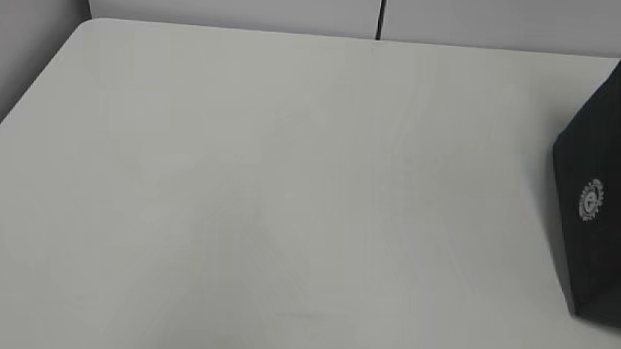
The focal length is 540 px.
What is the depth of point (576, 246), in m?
0.454
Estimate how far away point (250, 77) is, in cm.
66.2
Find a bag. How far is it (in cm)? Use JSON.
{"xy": [608, 150], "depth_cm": 45.0}
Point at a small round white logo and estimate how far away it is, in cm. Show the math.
Position in the image: (593, 192)
Edges: (588, 220), (594, 179)
Apparent size = √((594 - 588)² + (220 - 179)²) = 41 px
True size ≈ 3.5 cm
Depth = focal length × true size / apparent size = 540 × 3.5 / 41 = 46.1 cm
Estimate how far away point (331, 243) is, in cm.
47.2
